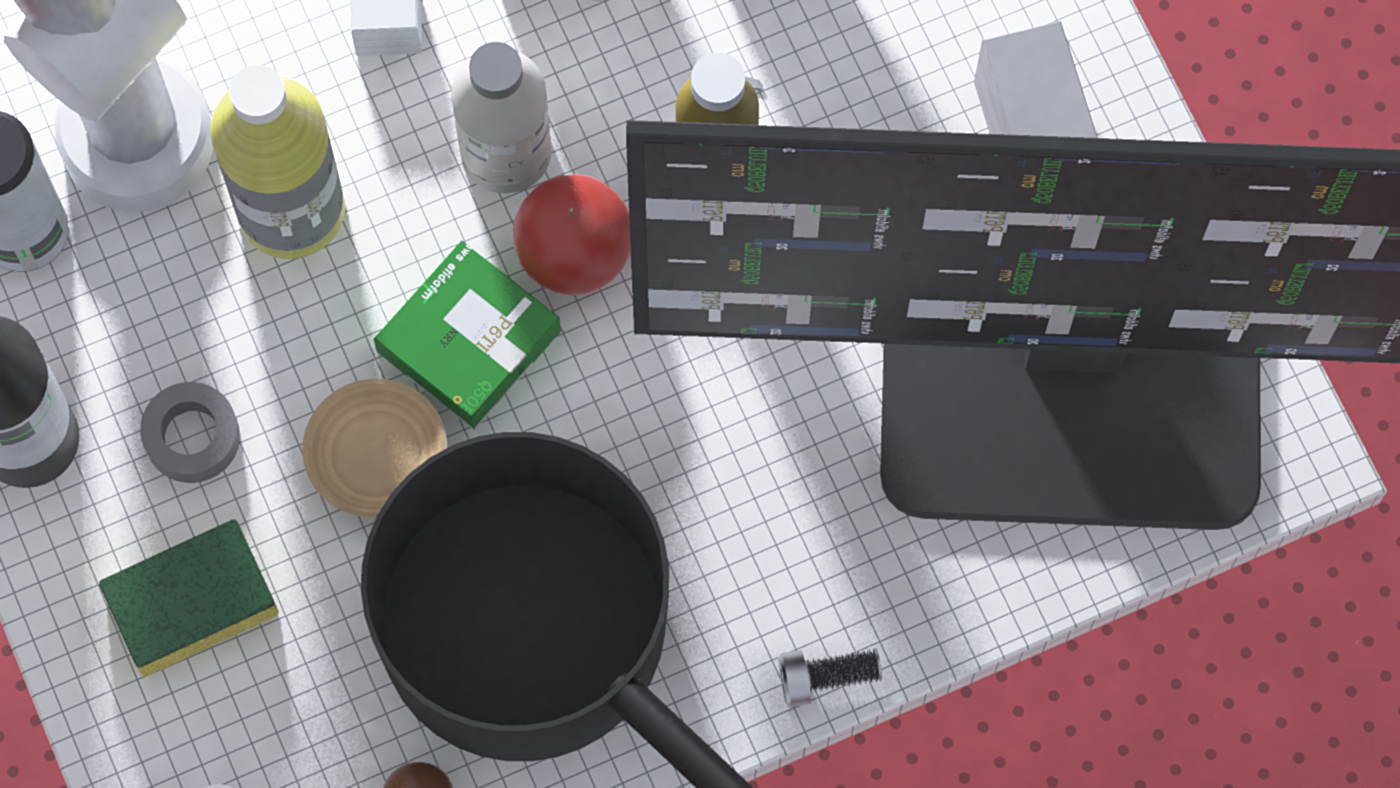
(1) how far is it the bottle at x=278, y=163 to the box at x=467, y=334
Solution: 0.5 ft
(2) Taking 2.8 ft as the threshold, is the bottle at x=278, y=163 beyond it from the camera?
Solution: yes
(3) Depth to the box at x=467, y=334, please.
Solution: 7.2 ft
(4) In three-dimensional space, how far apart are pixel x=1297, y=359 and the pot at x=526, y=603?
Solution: 1.5 ft
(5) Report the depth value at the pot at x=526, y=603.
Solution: 7.2 ft
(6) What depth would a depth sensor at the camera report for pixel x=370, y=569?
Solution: 6.9 ft
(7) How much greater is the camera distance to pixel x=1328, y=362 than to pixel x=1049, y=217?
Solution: 3.7 ft
